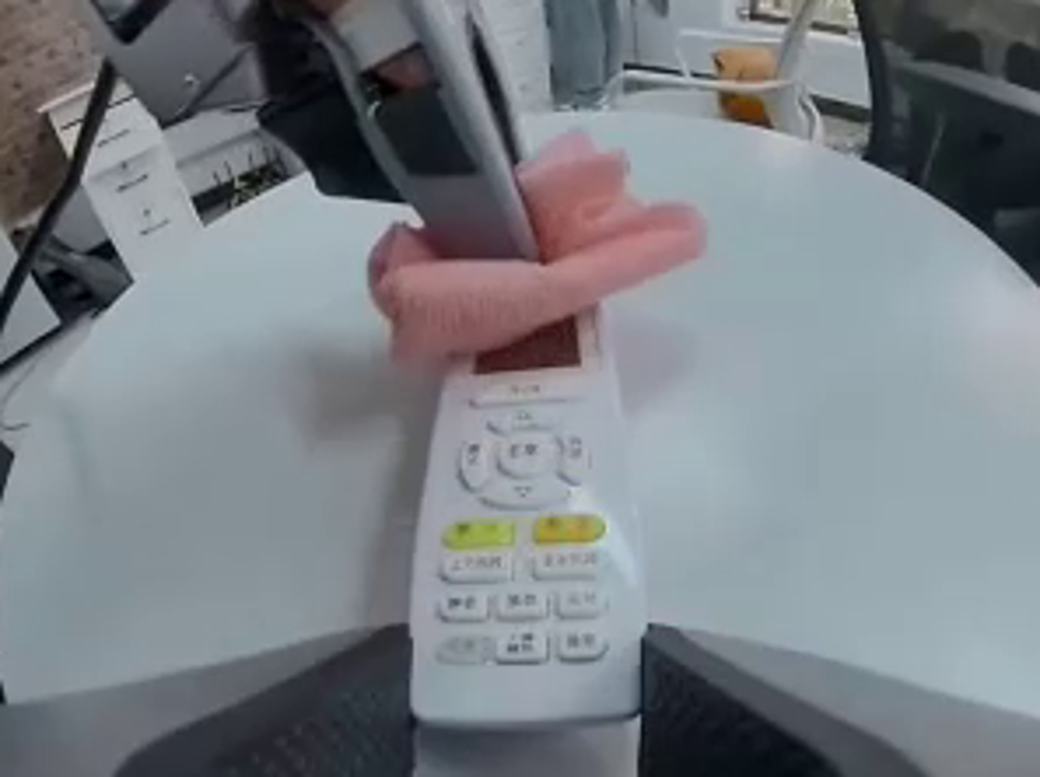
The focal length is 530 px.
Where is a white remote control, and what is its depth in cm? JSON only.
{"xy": [527, 607], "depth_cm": 10.8}
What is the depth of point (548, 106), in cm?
266.2
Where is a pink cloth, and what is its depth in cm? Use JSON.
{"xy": [597, 232], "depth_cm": 16.9}
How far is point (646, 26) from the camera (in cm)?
284.9
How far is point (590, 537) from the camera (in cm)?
11.7
